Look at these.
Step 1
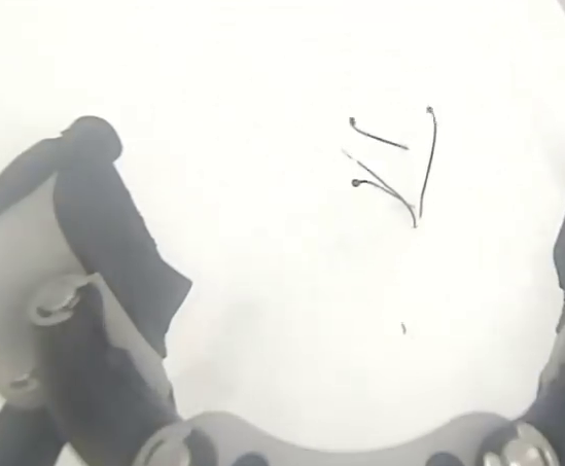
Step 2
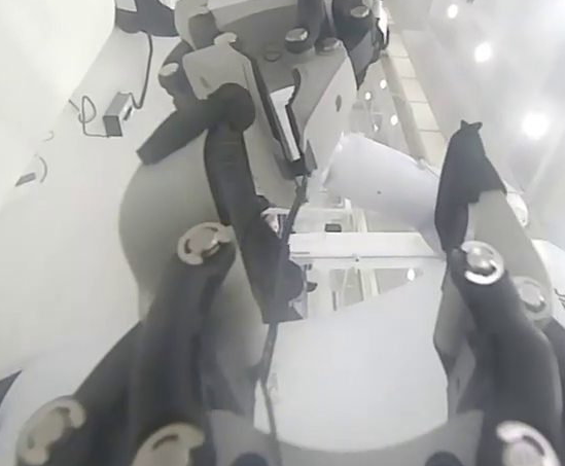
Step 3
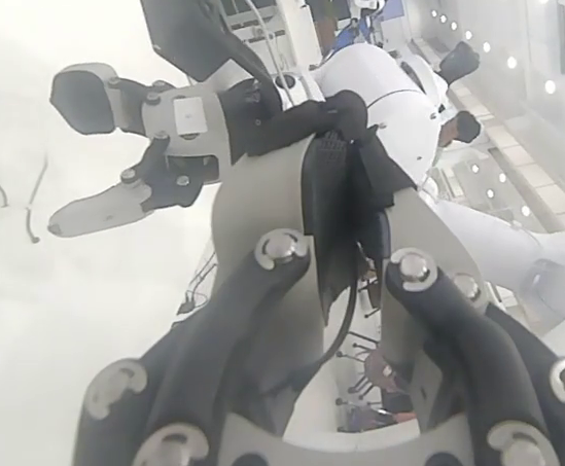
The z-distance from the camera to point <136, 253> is 0.599 meters.
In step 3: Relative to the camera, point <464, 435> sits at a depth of 0.069 meters.
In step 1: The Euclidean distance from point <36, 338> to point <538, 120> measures 0.545 meters.
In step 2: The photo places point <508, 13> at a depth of 5.128 meters.
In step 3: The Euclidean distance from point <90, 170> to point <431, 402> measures 0.521 meters.
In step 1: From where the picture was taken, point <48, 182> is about 0.099 meters away.
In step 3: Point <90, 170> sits 0.542 meters from the camera.
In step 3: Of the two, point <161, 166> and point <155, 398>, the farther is point <161, 166>.
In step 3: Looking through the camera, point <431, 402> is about 0.086 meters away.
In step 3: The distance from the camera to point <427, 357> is 0.086 meters.
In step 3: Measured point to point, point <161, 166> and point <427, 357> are 0.257 meters apart.
